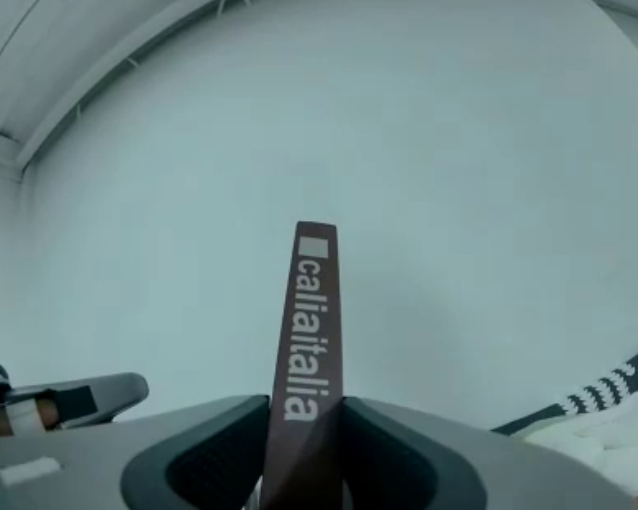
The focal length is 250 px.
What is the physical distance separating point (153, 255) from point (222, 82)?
28.45 inches

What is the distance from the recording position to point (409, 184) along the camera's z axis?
642 mm

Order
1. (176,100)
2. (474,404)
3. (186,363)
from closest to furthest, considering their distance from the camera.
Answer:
(474,404), (186,363), (176,100)

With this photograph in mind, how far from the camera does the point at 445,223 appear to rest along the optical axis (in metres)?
0.606

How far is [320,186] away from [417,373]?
0.559 m

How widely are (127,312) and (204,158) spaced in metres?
0.645

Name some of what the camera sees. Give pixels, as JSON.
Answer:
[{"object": "book", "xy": [307, 338]}]

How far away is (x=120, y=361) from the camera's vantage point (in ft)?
2.481

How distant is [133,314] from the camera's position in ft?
2.529

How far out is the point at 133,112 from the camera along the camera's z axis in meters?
0.965

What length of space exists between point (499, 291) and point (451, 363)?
0.218 m

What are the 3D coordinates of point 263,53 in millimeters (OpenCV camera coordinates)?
(-213, -811, 840)

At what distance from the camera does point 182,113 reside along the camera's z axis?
0.871m

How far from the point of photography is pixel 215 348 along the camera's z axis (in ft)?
2.228

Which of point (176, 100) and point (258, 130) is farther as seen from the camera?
point (176, 100)

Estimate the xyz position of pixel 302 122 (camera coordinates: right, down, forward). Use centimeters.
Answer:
(-4.9, -42.1, 74.1)

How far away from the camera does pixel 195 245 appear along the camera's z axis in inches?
29.50

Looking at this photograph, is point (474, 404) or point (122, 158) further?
point (122, 158)
